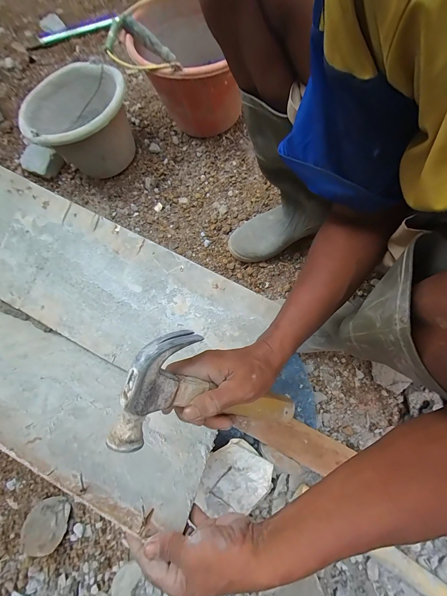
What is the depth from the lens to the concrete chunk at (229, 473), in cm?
48.5
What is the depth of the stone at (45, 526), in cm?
51.3
